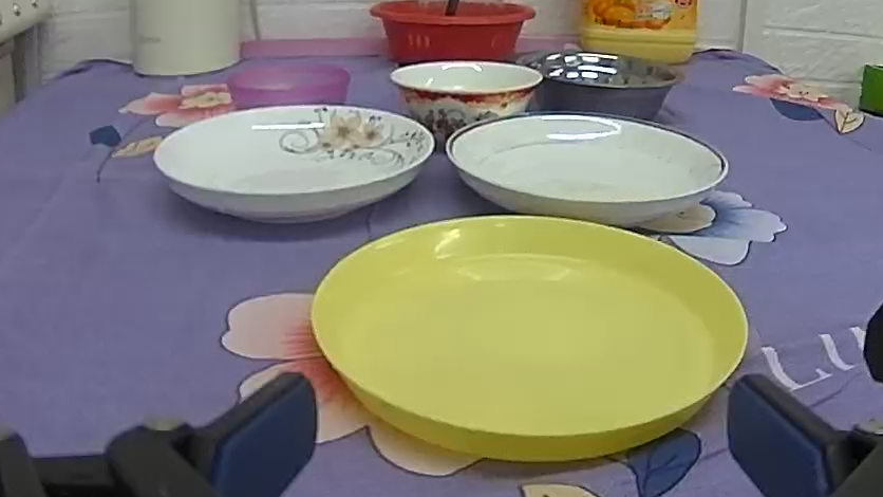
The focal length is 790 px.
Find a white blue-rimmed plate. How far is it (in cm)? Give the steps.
Position in the image: (586, 165)
Endpoints: (446, 149), (720, 186)
Size in the image = √((720 - 446)² + (186 - 149)²) = 276 px
True size ≈ 17.3 cm
Distance from the camera = focal length × true size / size in the image = 790 × 17.3 / 276 = 49.5 cm
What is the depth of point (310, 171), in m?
0.514
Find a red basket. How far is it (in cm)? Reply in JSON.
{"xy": [452, 29], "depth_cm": 80.5}
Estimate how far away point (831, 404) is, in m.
0.294
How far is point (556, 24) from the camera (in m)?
1.027
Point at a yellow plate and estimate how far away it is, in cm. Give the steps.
Position in the image: (528, 337)
Endpoints: (312, 328), (746, 351)
Size in the image = √((746 - 312)² + (351 - 328)²) = 435 px
True size ≈ 17.4 cm
Distance from the camera = focal length × true size / size in the image = 790 × 17.4 / 435 = 31.6 cm
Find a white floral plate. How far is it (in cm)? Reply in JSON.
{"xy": [294, 162], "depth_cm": 52.2}
